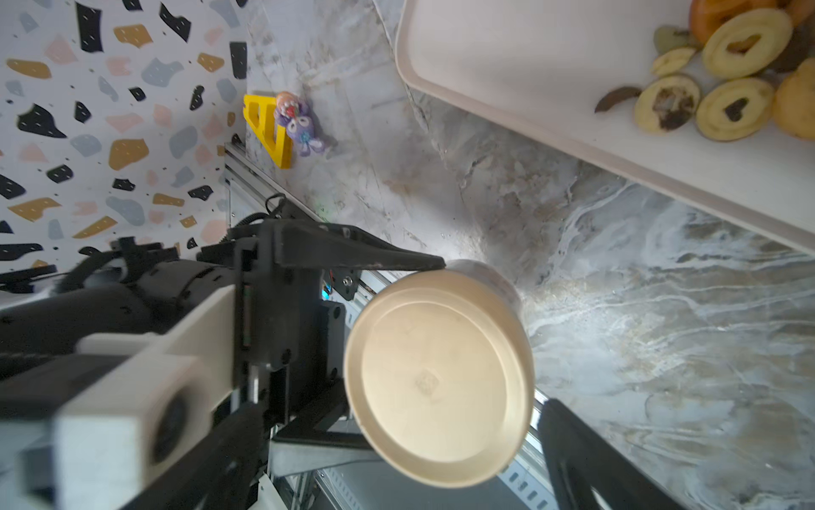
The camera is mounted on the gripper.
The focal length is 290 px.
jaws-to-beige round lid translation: right by 14 mm, up by 1 mm, forward by 16 mm
